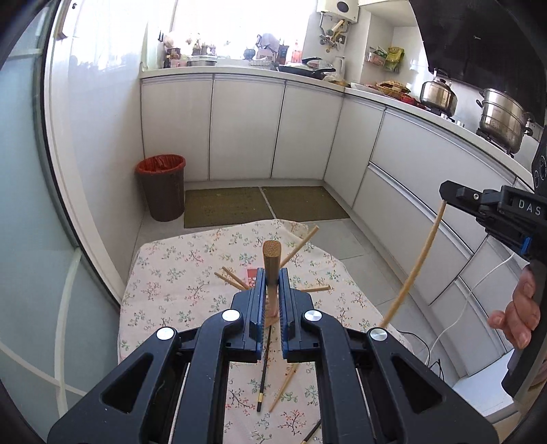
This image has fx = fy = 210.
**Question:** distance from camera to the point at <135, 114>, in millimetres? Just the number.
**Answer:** 779

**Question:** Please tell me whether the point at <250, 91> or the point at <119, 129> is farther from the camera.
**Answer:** point at <250, 91>

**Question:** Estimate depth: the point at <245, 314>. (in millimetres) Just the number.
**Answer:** 79

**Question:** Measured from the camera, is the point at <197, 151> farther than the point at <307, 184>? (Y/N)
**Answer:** N

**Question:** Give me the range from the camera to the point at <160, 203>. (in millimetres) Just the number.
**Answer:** 944

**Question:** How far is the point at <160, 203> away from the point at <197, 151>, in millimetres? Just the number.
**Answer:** 372

